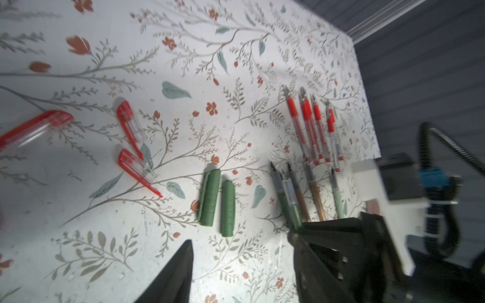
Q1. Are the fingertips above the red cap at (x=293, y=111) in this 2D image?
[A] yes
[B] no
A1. B

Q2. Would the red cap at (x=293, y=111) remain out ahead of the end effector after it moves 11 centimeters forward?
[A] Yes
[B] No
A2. A

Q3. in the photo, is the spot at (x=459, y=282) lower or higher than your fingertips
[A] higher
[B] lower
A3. B

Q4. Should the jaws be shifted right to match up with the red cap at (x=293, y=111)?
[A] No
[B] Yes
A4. B

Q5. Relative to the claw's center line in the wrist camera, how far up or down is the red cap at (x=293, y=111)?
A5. 0.9 centimeters up.

